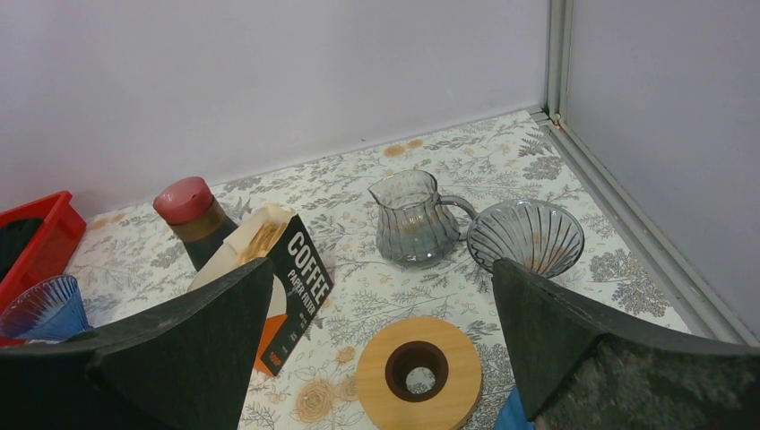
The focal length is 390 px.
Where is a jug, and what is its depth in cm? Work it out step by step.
Location: (418, 228)
Edges: (369, 187), (451, 248)
Span in the image = √((451 - 369)² + (248 - 187)²) = 102 px
Real span ≈ 12.7 cm
Depth = focal length × real span / span in the image = 390 × 12.7 / 102 = 48.6 cm
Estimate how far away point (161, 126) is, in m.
0.709
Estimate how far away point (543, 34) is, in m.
0.651
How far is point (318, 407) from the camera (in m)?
0.390
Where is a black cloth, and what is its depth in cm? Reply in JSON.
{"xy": [17, 232], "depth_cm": 66.1}
